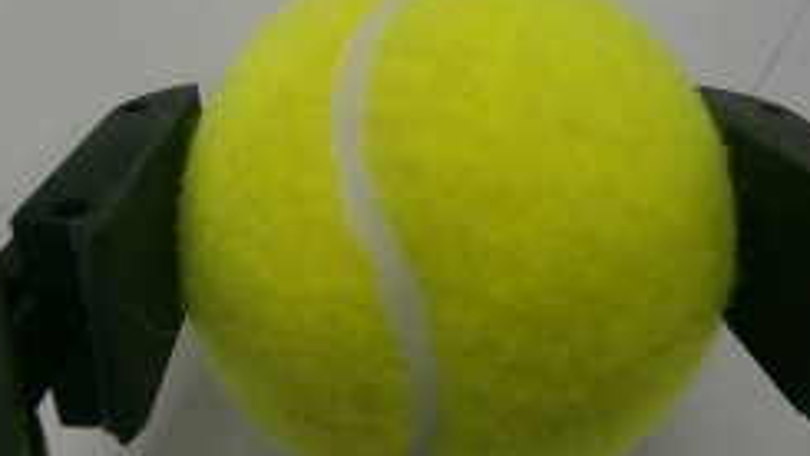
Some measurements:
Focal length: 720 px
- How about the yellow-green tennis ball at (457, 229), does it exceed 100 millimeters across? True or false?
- false
